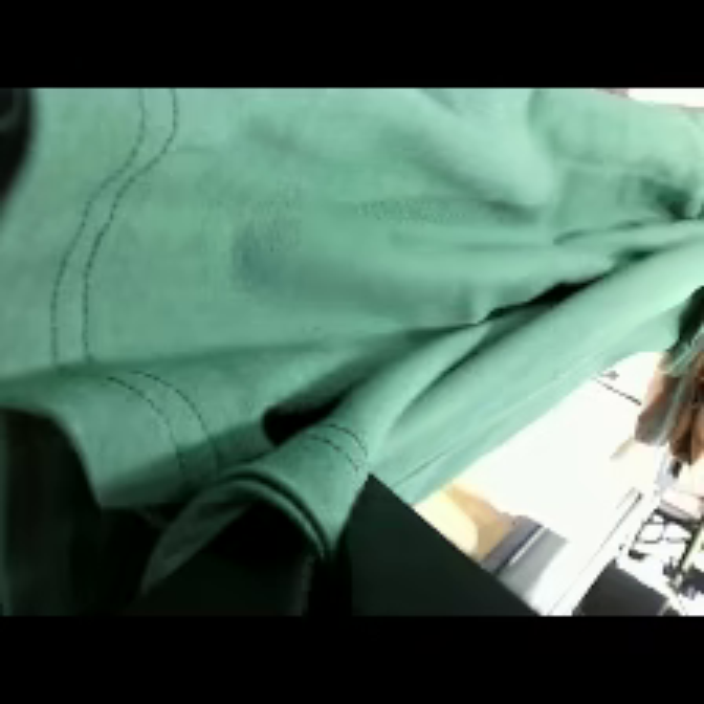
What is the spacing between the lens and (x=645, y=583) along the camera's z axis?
78.9 centimetres

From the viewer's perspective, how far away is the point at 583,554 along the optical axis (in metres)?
0.77

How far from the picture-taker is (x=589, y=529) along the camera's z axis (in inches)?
29.45

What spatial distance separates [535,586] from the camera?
2.199 ft

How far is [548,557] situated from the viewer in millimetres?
666

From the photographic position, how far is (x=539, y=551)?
64.7 cm

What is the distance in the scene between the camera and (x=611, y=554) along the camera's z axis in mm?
825

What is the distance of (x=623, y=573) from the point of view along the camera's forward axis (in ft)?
2.63

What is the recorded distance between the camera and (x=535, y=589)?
674mm
